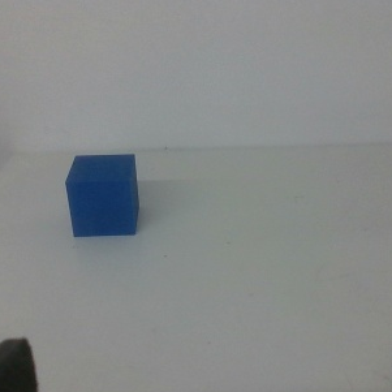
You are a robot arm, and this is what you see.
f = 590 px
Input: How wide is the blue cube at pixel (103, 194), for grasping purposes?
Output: Approximately 5.5 cm.
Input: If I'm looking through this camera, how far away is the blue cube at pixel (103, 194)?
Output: Approximately 47.2 cm.
